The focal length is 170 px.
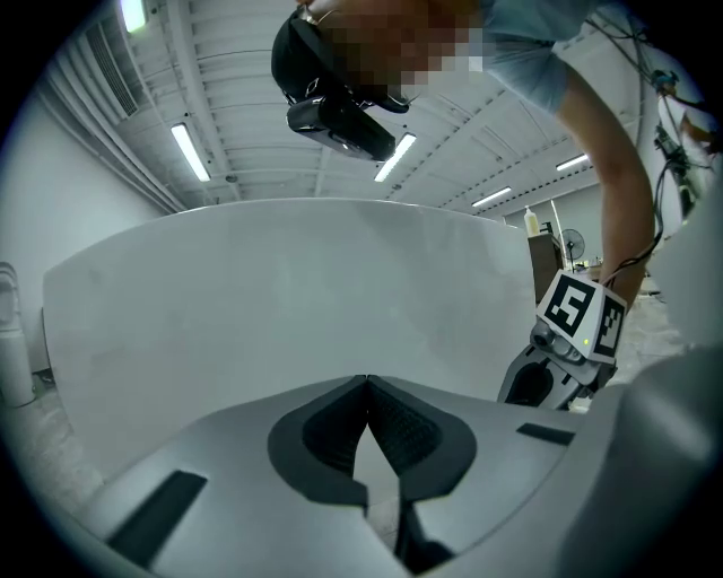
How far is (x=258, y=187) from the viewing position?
2.844 metres

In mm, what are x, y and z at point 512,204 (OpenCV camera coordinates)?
(4776, -2781, 4116)

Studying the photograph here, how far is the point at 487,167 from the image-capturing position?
275.6 centimetres

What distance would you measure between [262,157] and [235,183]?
813 millimetres

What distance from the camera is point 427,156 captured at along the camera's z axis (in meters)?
2.610

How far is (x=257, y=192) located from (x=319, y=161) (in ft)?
4.988

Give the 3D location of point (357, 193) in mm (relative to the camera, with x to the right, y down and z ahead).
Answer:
(-153, -2353, 3783)

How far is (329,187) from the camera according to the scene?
3.426 metres

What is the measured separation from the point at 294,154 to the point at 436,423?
3.423 meters

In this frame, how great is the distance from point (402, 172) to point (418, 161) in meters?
0.414

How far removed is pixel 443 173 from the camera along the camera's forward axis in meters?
3.102

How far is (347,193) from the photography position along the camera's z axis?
3.741m

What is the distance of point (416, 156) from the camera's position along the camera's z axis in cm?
262.0

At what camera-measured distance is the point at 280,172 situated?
8.557ft

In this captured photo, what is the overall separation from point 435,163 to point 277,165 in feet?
9.613

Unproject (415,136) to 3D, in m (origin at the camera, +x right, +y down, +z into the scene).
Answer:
(0.722, -2.190, 1.860)

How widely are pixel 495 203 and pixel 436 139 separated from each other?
382.7cm

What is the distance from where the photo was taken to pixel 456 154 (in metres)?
2.475
